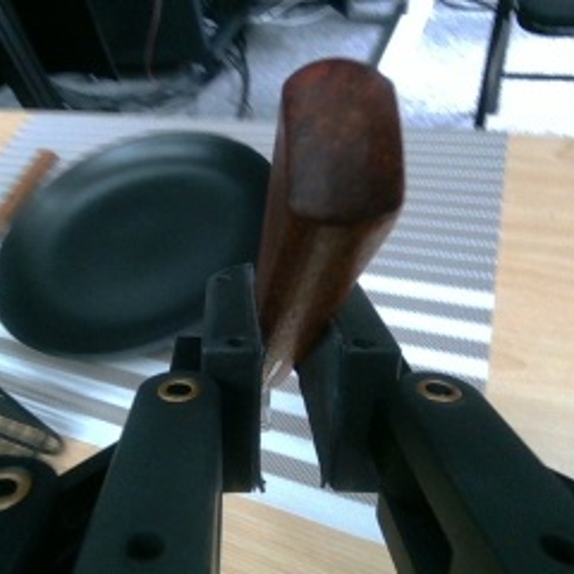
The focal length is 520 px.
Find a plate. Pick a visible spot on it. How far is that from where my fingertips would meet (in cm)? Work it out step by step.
Where the fingertips would meet: pixel (267, 317), depth ≈ 11.2 cm
Plate: pixel (127, 245), depth ≈ 37.5 cm
Ahead = object depth - fingertip depth = 37.5 - 11.2 = 26.3 cm
Right of the fingertips ≈ -8.0 cm
Down from the fingertips ≈ -3.6 cm
Distance = sqrt(ahead^2 + right^2 + down^2) = sqrt(26.3^2 + (-8.0)^2 + (-3.6)^2) = 27.7 cm
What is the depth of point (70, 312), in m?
0.344
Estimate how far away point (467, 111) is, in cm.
123.6
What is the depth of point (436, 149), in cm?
37.7
